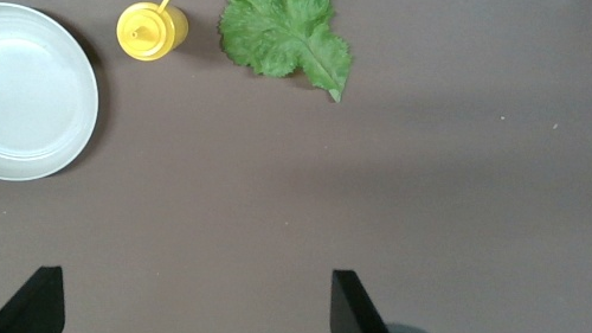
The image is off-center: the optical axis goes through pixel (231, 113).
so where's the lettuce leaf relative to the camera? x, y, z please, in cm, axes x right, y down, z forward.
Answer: (4.6, -9.1, 49.8)
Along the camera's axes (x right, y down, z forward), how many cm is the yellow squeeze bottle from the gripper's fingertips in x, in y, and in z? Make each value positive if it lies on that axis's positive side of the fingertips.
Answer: (-5.3, -12.6, 19.8)
